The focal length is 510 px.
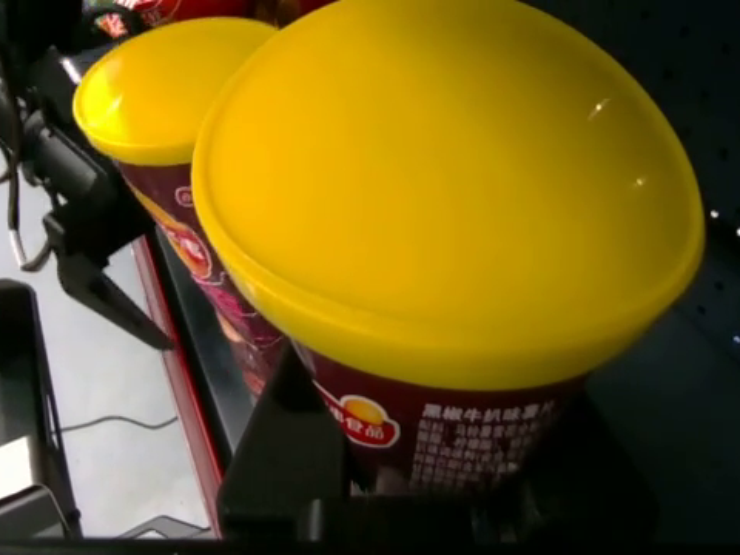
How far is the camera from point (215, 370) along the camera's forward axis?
1.143 ft

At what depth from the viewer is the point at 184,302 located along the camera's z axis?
38.5 centimetres

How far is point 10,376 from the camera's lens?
0.501m

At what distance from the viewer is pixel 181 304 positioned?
0.386 meters

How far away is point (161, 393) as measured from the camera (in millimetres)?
1353

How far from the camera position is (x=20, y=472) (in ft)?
1.448
